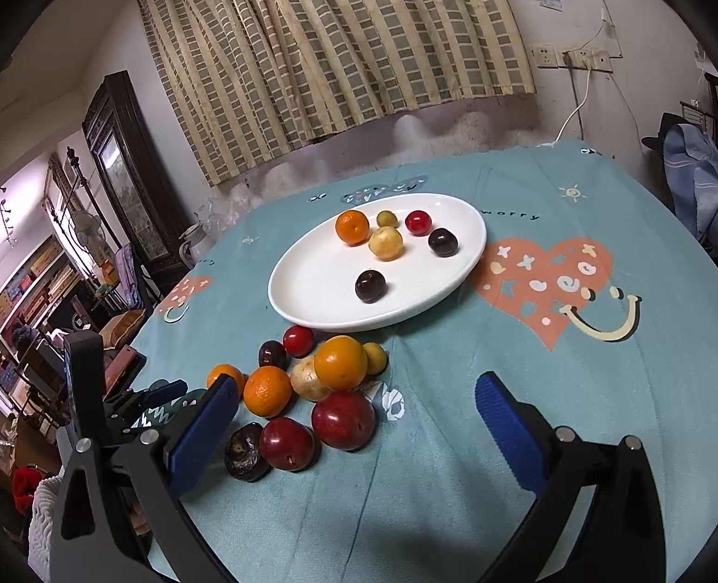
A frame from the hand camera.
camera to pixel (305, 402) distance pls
About 22.0 centimeters

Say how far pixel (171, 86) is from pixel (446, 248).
About 149.9 centimeters

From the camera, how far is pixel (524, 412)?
About 7.4 centimeters

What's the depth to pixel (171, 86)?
About 86.7 centimeters

